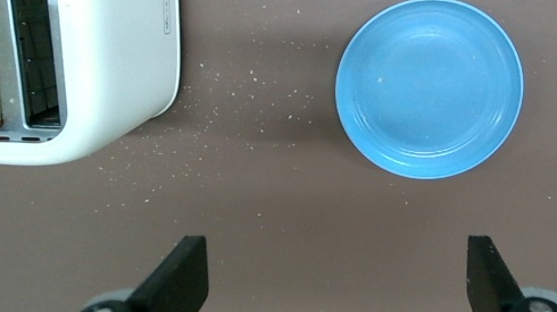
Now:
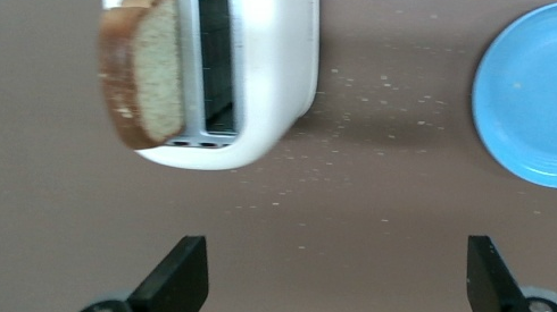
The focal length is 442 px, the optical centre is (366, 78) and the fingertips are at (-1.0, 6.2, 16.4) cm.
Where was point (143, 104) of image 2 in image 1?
out of view
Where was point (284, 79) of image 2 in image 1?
[116, 73]
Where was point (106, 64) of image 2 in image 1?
out of view
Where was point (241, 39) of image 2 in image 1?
[58, 30]
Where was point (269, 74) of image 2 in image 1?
[95, 67]
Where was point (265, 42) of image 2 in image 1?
[86, 34]
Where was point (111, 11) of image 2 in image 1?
out of view
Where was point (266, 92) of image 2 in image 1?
[92, 85]
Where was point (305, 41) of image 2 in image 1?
[159, 34]
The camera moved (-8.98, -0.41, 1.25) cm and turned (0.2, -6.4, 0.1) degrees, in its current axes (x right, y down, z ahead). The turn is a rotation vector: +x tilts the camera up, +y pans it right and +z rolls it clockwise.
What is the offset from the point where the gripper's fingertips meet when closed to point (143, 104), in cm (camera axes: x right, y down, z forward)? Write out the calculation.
In image 1: out of view, so can't triangulate
Depth by eye ≈ 27.7 cm
Right of the camera = (x - centre x) * depth / focal length = (143 - 366) * 27.7 / 442 = -14.0 cm
Down from the camera = (y - centre y) * depth / focal length = (104 - 78) * 27.7 / 442 = 1.6 cm
Offset = (right, down, depth) - fingertips = (-14.0, 1.6, 27.7) - (-1.0, 6.2, 16.4) = (-13.0, -4.6, 11.3) cm
Between the fingers? no
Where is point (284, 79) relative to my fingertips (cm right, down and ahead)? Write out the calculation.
In image 1: (116, 73)
Lens distortion: small
With the camera's turn undone = (116, 73) rotated by (-0.2, 6.4, -0.1) degrees = (178, 75)
Parallax in x = 178 - 284 = -106 px
Pixels from centre = 178 - 366 = -188 px
Depth = (focal length * move right - pixels from centre * move ahead) / parallax = (442 * (-8.98) - (-188) * 1.25) / (-106) = (-3969.16 - (-235)) / (-106) = -3734.16 / (-106) = 35.2 cm
Right of the camera = (x - centre x) * depth / focal length = (284 - 366) * 35.2 / 442 = -6.5 cm
Down from the camera = (y - centre y) * depth / focal length = (79 - 78) * 35.2 / 442 = 0.1 cm
Offset = (right, down, depth) - fingertips = (-6.5, 0.1, 35.2) - (-1.0, 6.2, 16.4) = (-5.5, -6.1, 18.8) cm
Between the fingers? no
